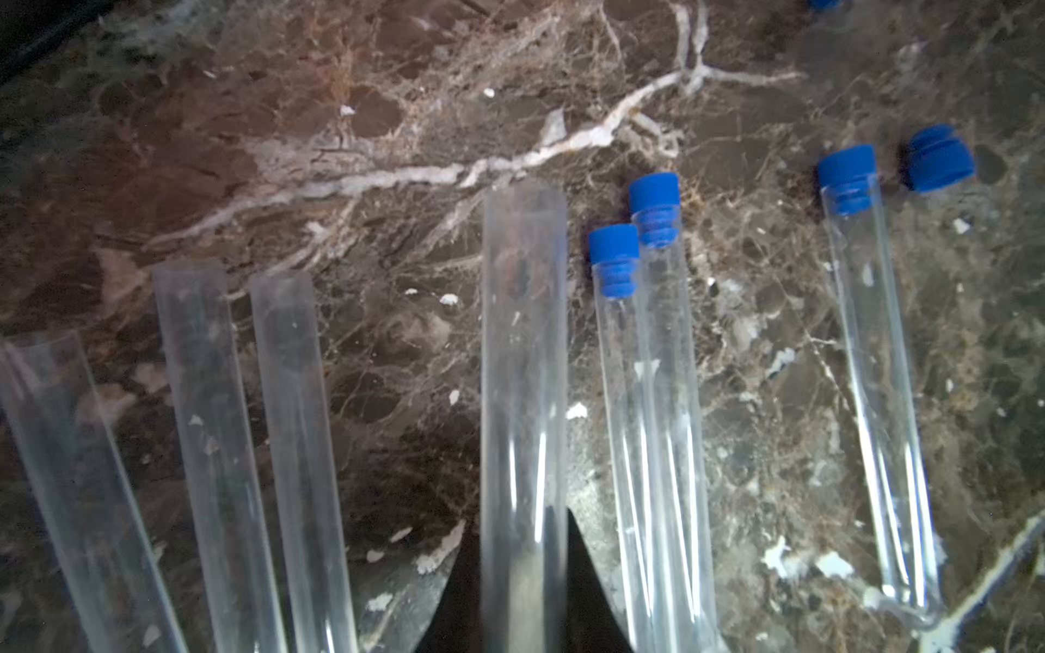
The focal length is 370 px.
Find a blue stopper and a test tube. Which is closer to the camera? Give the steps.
Blue stopper: at (847, 168), depth ≈ 12.9 cm
Test tube: at (103, 592), depth ≈ 9.9 cm
Depths: 9.9 < 12.9
Closer to the camera: test tube
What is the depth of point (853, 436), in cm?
13.8
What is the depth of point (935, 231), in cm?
14.9
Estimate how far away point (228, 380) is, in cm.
10.7
